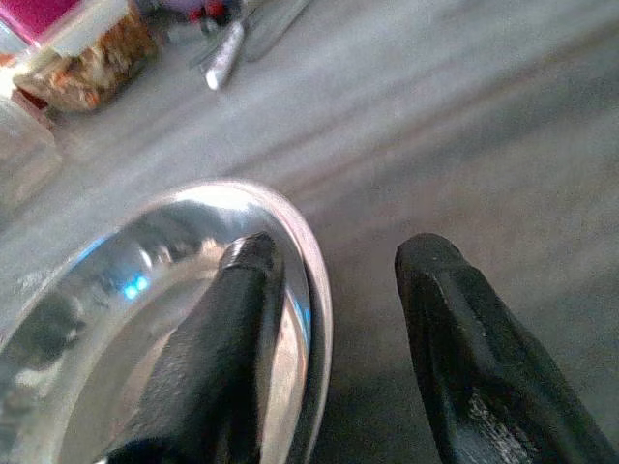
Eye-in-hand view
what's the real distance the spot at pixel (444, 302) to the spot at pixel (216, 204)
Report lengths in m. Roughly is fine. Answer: roughly 0.12 m
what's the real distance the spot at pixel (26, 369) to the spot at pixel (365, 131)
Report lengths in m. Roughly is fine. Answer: roughly 0.17 m
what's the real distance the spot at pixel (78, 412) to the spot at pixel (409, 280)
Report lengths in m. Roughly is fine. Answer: roughly 0.15 m
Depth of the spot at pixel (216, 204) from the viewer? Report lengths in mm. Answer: roughly 163 mm
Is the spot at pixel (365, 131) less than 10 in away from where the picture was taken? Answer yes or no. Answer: yes
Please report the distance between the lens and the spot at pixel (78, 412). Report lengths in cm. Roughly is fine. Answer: roughly 16 cm
